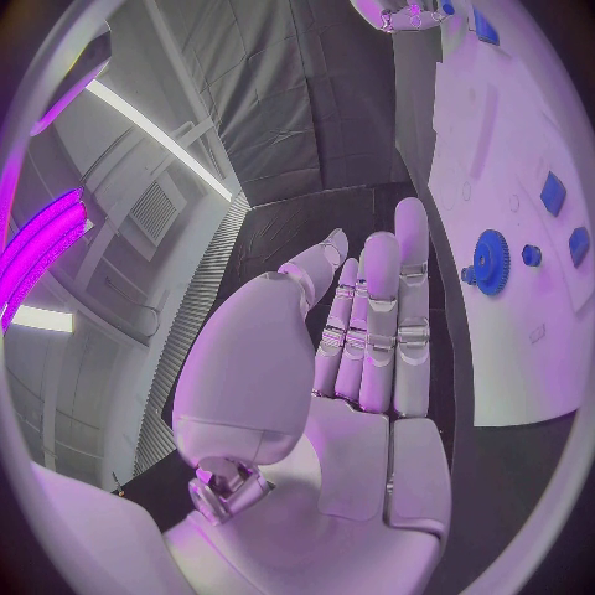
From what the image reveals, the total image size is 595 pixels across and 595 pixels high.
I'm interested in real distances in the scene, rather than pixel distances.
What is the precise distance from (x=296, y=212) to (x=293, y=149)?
40.0 cm

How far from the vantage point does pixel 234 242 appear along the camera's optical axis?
1450 millimetres

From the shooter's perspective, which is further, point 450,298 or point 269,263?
point 269,263

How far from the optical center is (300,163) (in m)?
1.15

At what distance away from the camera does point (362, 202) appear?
1081mm

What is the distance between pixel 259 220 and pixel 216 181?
2.660 ft

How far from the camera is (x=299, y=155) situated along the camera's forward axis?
1.11 meters

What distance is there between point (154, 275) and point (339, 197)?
196.7 cm

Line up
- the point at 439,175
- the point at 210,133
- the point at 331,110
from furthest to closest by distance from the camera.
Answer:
1. the point at 210,133
2. the point at 331,110
3. the point at 439,175

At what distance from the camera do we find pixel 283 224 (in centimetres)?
128.5

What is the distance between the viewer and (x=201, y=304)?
137.8 centimetres

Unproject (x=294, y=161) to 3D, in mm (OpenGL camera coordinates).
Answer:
(-50, 855, -1153)

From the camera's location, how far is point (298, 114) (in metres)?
0.88

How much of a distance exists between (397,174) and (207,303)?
1745 mm

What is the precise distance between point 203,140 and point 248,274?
228.6 centimetres

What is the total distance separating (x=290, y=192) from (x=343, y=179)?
0.47 meters

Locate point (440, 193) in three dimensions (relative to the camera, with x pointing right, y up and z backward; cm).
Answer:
(27.0, 16.3, -23.7)

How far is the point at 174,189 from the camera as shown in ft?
5.00

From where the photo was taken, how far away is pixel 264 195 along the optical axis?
143.7cm

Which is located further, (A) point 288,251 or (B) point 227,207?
(B) point 227,207

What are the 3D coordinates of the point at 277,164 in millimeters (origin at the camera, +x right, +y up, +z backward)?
(-191, 869, -1191)

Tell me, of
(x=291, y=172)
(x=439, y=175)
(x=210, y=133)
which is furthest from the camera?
(x=210, y=133)

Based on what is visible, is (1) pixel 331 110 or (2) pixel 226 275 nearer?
(1) pixel 331 110
